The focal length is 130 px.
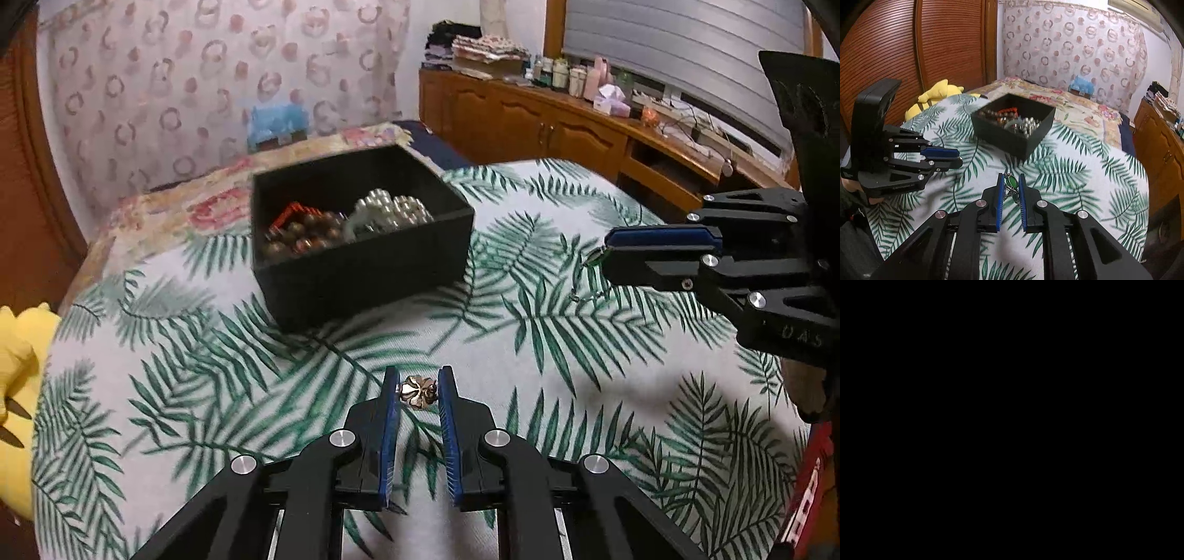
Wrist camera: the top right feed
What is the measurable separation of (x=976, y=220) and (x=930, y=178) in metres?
0.185

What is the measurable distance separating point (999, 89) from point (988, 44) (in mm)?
577

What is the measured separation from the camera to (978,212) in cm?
7.1

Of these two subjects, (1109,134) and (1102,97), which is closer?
(1109,134)

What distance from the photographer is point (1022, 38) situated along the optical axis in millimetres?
1602

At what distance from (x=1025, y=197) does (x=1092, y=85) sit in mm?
2049

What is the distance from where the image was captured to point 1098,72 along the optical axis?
137.6 centimetres

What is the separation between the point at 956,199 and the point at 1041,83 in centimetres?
217.2

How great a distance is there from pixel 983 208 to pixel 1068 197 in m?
0.154

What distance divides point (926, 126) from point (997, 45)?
2.323 meters

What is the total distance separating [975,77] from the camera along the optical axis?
1211mm

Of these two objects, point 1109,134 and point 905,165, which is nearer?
point 905,165

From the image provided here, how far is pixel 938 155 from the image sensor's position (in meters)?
0.171

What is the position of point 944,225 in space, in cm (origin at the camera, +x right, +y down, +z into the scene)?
(-3.7, 4.4, 5.7)

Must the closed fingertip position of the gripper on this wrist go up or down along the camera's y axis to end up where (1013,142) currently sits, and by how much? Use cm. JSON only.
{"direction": "up", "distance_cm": 4.0}

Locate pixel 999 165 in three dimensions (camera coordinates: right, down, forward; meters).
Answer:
(-0.021, 0.035, 0.227)

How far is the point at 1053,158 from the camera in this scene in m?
0.236

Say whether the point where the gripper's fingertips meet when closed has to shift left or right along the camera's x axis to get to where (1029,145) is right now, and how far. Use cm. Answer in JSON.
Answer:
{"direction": "right", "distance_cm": 2.7}

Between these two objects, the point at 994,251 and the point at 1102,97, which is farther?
the point at 1102,97

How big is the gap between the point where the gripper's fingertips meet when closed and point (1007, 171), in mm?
90

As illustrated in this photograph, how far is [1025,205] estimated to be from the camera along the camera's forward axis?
80 millimetres

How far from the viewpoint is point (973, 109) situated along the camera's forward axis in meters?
0.373

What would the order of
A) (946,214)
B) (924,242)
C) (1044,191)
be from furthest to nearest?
(1044,191) > (946,214) > (924,242)

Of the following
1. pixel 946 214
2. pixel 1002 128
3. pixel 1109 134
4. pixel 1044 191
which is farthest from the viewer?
pixel 1109 134

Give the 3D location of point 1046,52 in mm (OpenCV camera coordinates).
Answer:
(537, -1407, 1587)

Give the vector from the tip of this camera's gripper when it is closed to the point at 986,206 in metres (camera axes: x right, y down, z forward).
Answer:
(-0.017, 0.002, -0.053)

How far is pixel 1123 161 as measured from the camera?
22.3 cm
